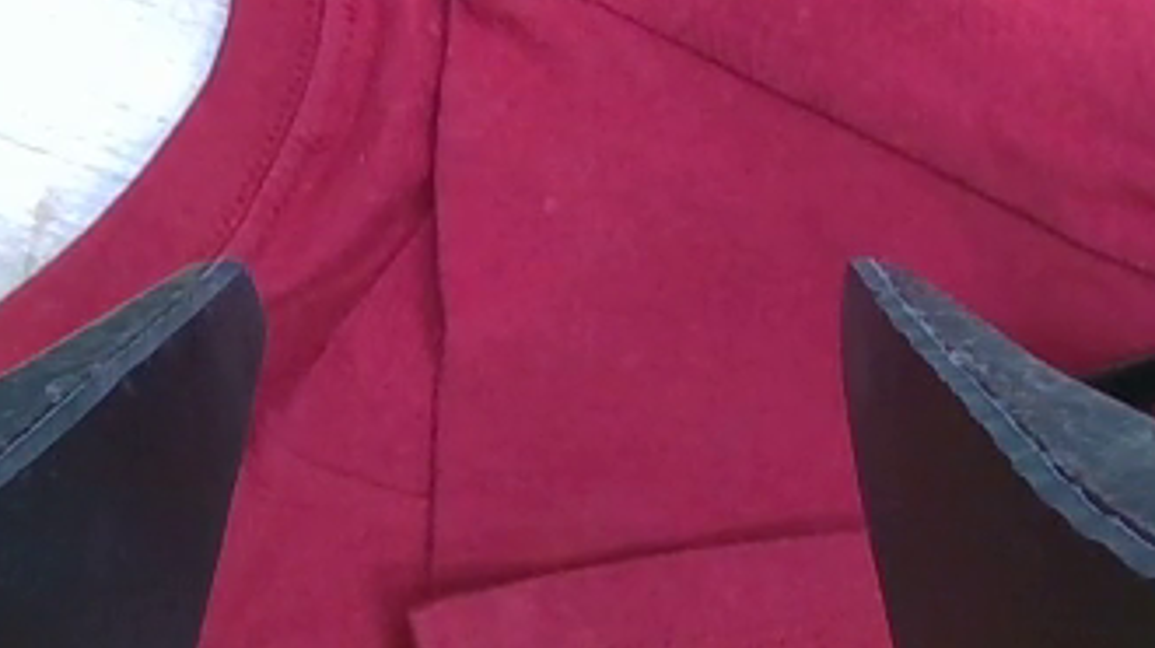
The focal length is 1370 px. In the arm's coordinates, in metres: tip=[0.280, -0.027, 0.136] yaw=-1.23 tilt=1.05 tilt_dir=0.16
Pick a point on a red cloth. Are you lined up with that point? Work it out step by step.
Red cloth: pixel (656, 1)
Where the gripper would land if lowered straight down: (381, 308)
Offset right in the image: about 0.055 m
Offset up in the image: about 0.063 m
Image right, in the arm's axes = (cos(yaw), sin(yaw)) = (cos(-1.23), sin(-1.23)) = (0.334, -0.942)
Image up, in the arm's axes = (-sin(yaw), cos(yaw)) = (0.942, 0.334)
Move = offset right * image right + offset up * image up = 0.055 * (0.334, -0.942) + 0.063 * (0.942, 0.334) = (0.078, -0.031) m
New position = tip + move = (0.280, -0.027) + (0.078, -0.031) = (0.358, -0.058) m
Distance to move = sqrt(0.078^2 + (-0.031)^2) = 0.084 m
Lined up (within 0.02 m)? 0.084 >= 0.02, so no
